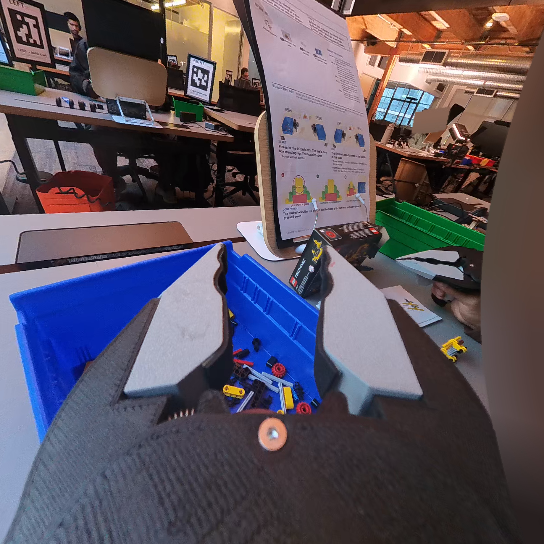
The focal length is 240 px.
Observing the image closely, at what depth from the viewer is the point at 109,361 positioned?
7.0 cm

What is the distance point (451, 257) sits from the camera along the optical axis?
409 millimetres

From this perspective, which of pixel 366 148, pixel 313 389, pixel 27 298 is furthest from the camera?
pixel 366 148

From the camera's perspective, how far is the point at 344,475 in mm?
45

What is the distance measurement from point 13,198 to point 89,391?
2456mm

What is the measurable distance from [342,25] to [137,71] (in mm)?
1213

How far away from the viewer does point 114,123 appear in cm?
119.9

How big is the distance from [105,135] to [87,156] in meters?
1.588

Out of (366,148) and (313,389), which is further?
(366,148)

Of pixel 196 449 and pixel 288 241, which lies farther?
pixel 288 241

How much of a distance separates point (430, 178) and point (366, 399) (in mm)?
4619

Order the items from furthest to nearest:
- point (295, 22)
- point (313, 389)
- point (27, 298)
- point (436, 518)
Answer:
point (295, 22) → point (313, 389) → point (27, 298) → point (436, 518)

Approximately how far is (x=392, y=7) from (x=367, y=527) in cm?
584.9

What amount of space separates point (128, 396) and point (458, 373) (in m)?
0.088

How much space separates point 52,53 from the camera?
1.553 m

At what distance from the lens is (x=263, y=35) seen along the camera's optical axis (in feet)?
1.139

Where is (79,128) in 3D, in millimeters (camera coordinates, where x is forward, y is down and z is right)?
(1378, -831, -1105)

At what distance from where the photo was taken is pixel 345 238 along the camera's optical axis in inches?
14.55

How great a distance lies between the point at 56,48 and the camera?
2205mm

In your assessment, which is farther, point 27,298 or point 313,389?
point 313,389

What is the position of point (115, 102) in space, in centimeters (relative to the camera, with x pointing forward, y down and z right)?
(130.9, -93.6, -85.5)

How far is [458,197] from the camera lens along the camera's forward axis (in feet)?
4.613

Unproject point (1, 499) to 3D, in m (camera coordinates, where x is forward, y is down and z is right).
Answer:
(0.177, 0.163, -0.193)
